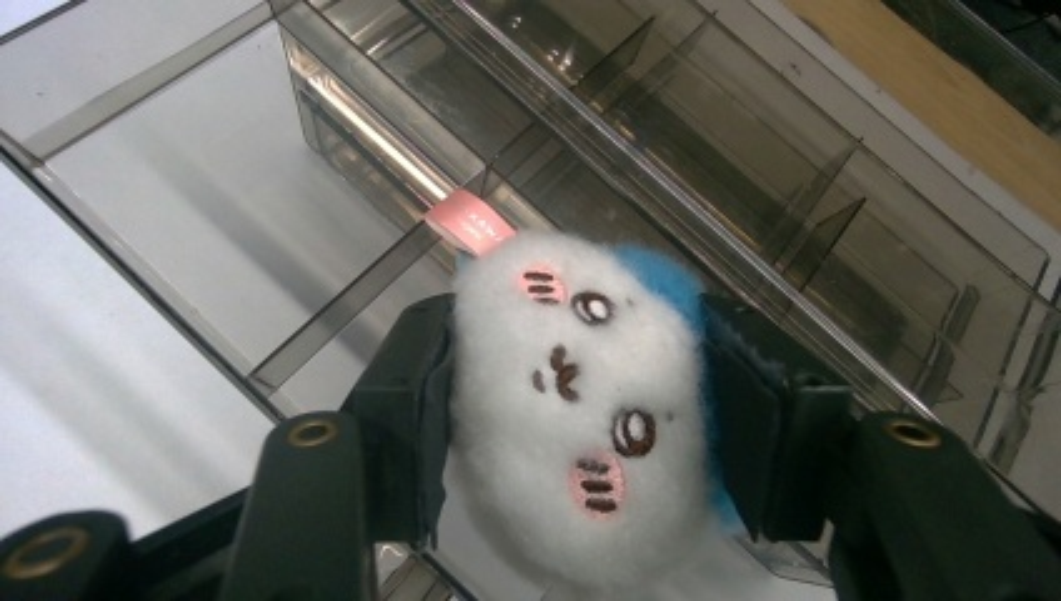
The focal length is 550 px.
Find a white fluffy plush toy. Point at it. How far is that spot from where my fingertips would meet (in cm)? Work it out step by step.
Where the fingertips would meet: at (572, 332), depth ≈ 11.2 cm
White fluffy plush toy: at (576, 409), depth ≈ 7.9 cm
Forward = object depth - fingertip depth = 7.9 - 11.2 = -3.3 cm
Right of the fingertips ≈ -0.2 cm
Down from the fingertips ≈ 0.9 cm
Total distance = √(forward² + right² + down²) = √((-3.3)² + (-0.2)² + 0.9²) = 3.4 cm
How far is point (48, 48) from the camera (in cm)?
9.9
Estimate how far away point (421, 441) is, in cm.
7.1
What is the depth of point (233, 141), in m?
0.201
